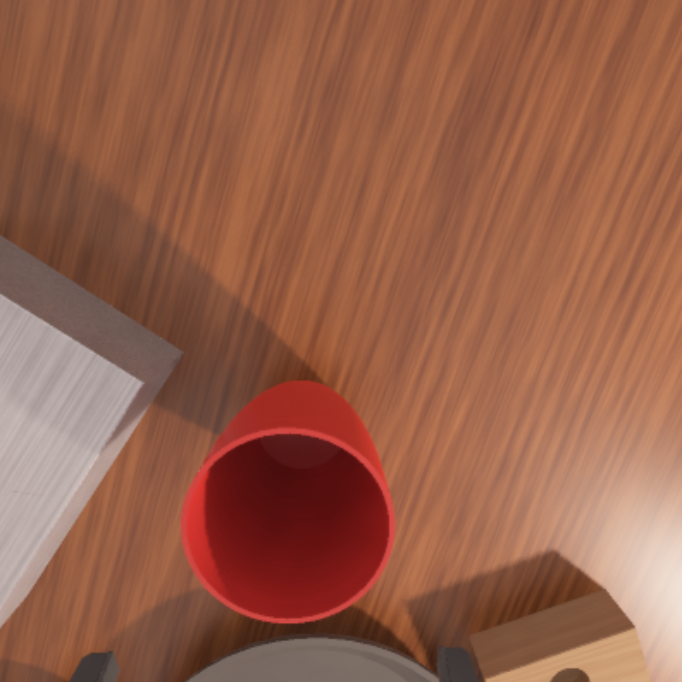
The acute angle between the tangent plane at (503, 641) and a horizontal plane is 90°.
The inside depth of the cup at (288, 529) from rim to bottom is 3.3 in.
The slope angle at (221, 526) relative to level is 88°.
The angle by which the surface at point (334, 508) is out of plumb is 7°.
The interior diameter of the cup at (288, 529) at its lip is 2.0 in.
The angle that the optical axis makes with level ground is 80°.
